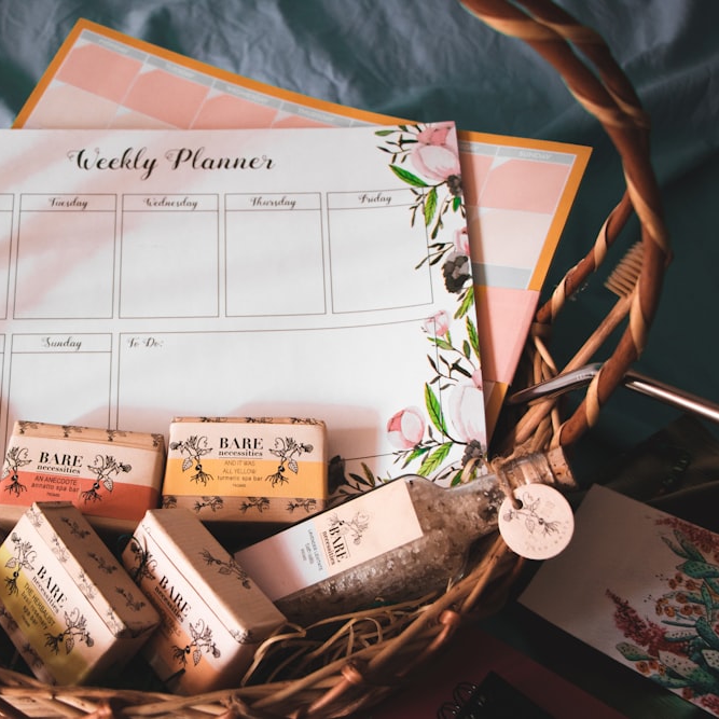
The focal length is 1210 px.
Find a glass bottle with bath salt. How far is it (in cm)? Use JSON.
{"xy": [410, 539], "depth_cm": 52.0}
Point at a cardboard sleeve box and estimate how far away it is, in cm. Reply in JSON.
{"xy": [65, 597], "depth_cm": 50.8}
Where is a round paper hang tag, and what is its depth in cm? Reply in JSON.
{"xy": [537, 522], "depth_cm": 50.3}
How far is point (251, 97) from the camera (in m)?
0.715
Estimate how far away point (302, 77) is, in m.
0.776
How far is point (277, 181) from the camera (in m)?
0.670
